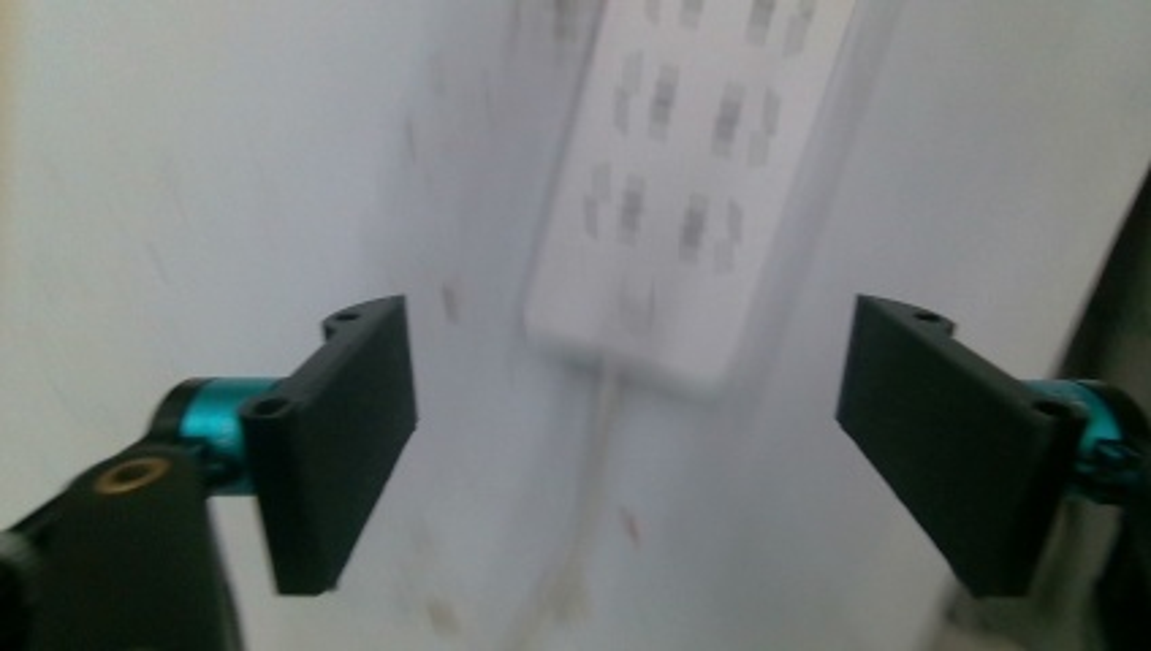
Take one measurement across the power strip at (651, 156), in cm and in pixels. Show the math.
Physical size ~ 8.3 cm
Edge pixels: (573, 134), (784, 196)
Size in pixels = sqrt((784 - 573)**2 + (196 - 134)**2) = 220 px
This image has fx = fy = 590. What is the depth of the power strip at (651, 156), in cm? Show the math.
Distance = focal length * physical size / size in pixels = 590 * 8.3 / 220 = 22.3 cm
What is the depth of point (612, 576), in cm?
28.7
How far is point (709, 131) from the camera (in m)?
0.22
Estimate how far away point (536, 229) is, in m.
0.26
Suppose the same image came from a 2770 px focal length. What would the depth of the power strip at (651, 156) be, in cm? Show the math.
Distance = focal length * physical size / size in pixels = 2770 * 8.3 / 220 = 104.5 cm
